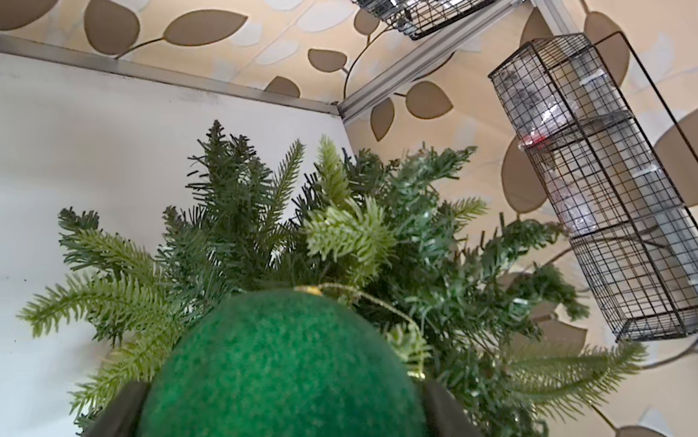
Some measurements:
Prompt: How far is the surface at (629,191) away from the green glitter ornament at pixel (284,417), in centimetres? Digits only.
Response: 71.2

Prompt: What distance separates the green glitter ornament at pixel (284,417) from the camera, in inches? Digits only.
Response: 2.8

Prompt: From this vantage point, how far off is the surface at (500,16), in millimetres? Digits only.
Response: 760

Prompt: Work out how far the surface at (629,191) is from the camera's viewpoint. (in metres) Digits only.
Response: 0.663

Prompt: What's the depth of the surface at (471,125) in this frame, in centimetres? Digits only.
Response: 81.7

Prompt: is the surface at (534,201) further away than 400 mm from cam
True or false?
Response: True.

